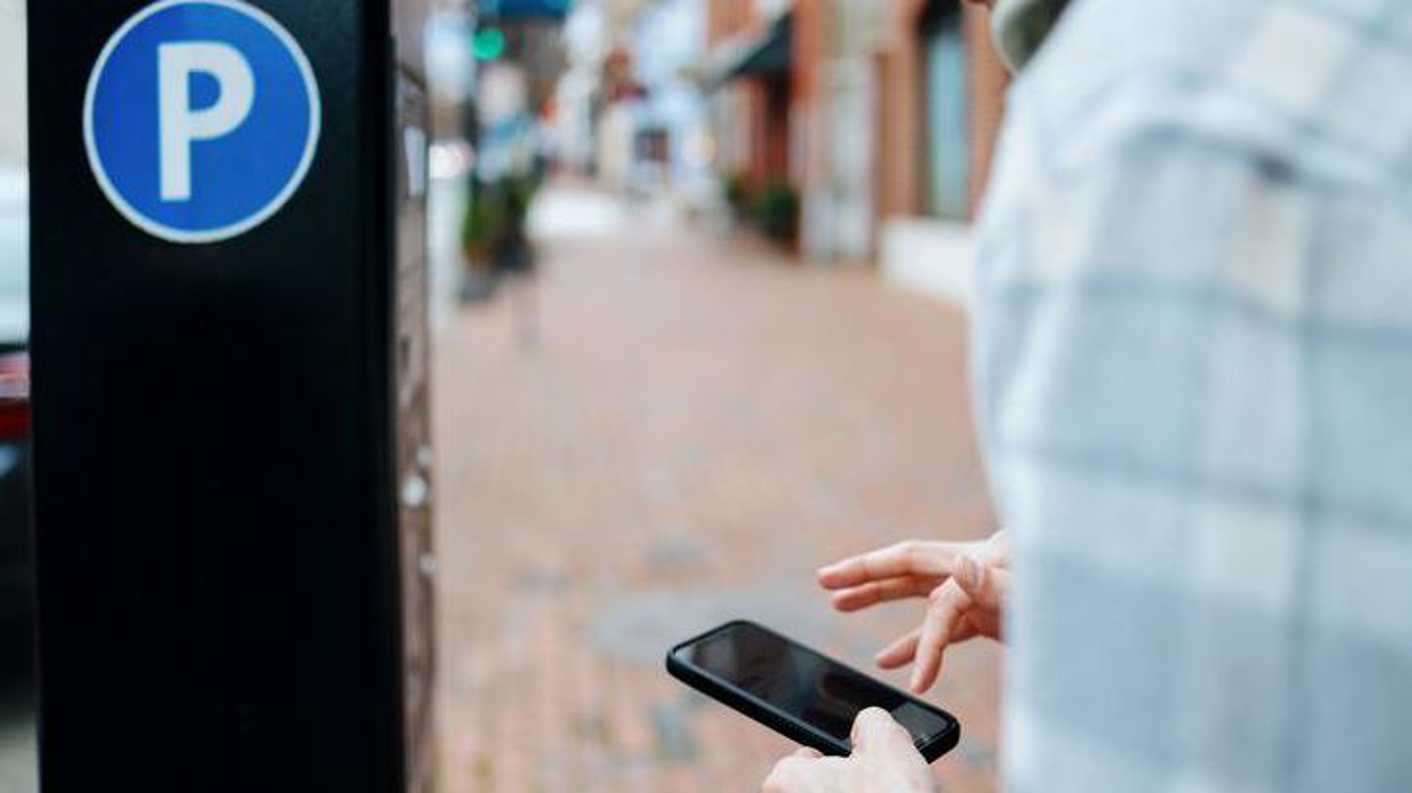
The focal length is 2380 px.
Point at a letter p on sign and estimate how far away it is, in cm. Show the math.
Position in the image: (190, 118)
Opposite edges: (166, 200), (217, 43)
Span in the image = √((217 - 166)² + (200 - 43)²) = 165 px
Real span ≈ 8.5 cm
Distance = focal length · real span / span in the image = 2380 · 8.5 / 165 = 122.6 cm
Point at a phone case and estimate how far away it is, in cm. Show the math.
Position in the image: (784, 717)
Opposite edges: (666, 663), (952, 749)
Span in the image = √((952 - 666)² + (749 - 663)²) = 299 px
Real span ≈ 14.4 cm
Distance = focal length · real span / span in the image = 2380 · 14.4 / 299 = 114.6 cm
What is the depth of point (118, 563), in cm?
125.6
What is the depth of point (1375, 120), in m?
0.84
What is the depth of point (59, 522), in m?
1.25
